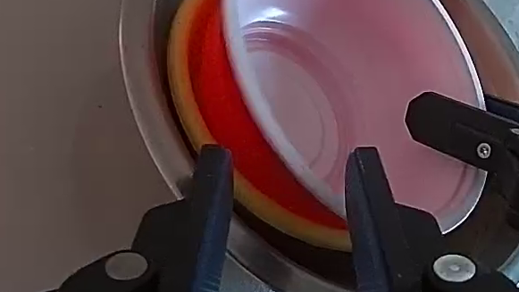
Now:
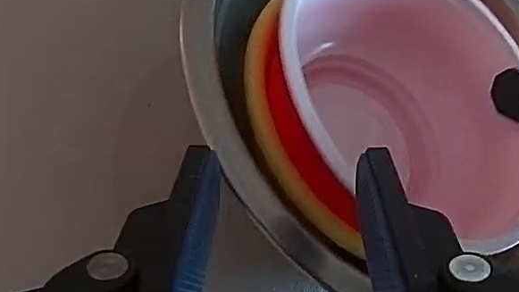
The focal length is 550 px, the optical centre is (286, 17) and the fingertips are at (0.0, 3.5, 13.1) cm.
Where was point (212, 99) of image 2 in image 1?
[150, 100]
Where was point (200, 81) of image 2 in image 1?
[139, 83]
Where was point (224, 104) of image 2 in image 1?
[162, 104]
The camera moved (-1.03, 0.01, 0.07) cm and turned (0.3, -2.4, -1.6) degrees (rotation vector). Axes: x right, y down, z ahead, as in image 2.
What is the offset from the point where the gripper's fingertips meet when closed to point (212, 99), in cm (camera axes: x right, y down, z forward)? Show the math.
In image 1: (150, 100)
Lens distortion: small
Corrected for the turn = (150, 100) rotated by (-0.3, 2.4, 1.6) degrees = (172, 99)
Parallax in x = 172 − 212 = -40 px
Pixels from centre = 172 − 286 = -114 px
Depth = (focal length × move right − pixels from centre × move ahead) / parallax = (550 × (-1.03) − (-114) × 0.07) / (-40) = (-566.5 − (-7.98)) / (-40) = -558.52 / (-40) = 14.0 cm
Right of the camera = (x − centre x) × depth / focal length = (212 − 286) × 14.0 / 550 = -1.9 cm
Down from the camera = (y − centre y) × depth / focal length = (99 − 17) × 14.0 / 550 = 2.1 cm
From the fingertips = (right, down, depth) − fingertips = (-1.9, 2.1, 14.0) − (0.0, 3.5, 13.1) = (-1.9, -1.4, 0.9) cm
Between the fingers? maybe
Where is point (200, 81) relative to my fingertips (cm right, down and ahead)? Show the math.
In image 1: (139, 83)
Lens distortion: too large to triangulate
Estimated depth ≈ 13.5 cm
Right of the camera = (x − centre x) × depth / focal length = (200 − 286) × 13.5 / 550 = -2.1 cm
Down from the camera = (y − centre y) × depth / focal length = (81 − 17) × 13.5 / 550 = 1.6 cm
From the fingertips = (right, down, depth) − fingertips = (-2.1, 1.6, 13.5) − (0.0, 3.5, 13.1) = (-2.1, -1.9, 0.4) cm
Between the fingers? maybe
